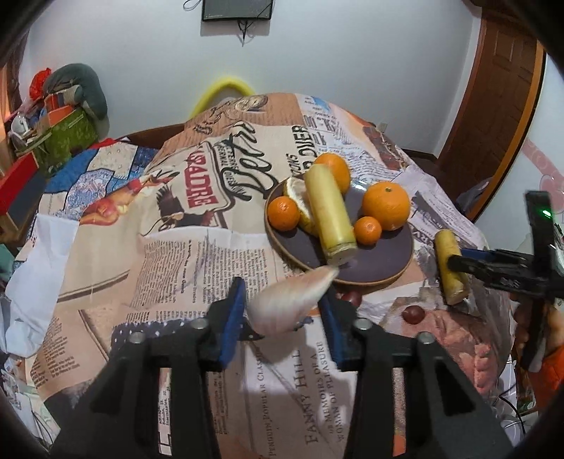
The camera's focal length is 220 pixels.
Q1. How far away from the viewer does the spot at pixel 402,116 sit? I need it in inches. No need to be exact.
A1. roughly 60 in

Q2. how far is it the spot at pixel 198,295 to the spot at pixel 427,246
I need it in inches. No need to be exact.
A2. roughly 11 in

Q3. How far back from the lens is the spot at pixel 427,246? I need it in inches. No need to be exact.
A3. roughly 10 in

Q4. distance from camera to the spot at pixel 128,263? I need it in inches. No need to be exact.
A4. roughly 8 in

